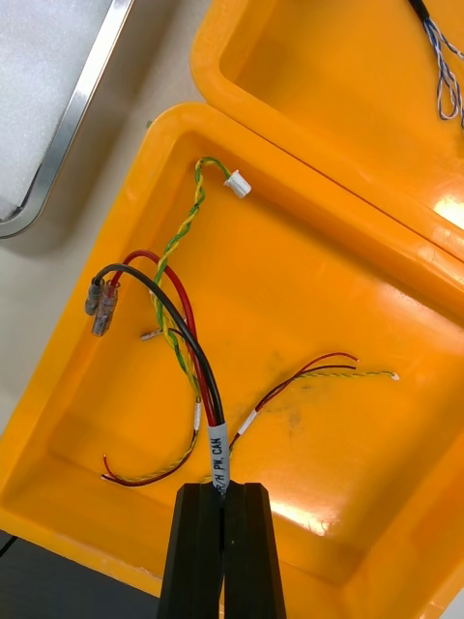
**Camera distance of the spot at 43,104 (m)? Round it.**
About 0.26m

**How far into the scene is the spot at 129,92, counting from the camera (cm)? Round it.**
About 26cm

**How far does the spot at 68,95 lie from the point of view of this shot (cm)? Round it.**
About 25cm

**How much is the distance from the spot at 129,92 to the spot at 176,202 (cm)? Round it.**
About 8cm

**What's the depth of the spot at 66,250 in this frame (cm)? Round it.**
About 29cm

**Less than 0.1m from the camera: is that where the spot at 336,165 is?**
No

